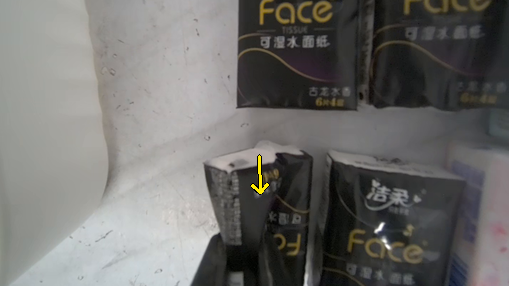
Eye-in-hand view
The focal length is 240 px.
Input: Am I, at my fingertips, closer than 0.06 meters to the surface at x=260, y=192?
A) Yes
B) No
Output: A
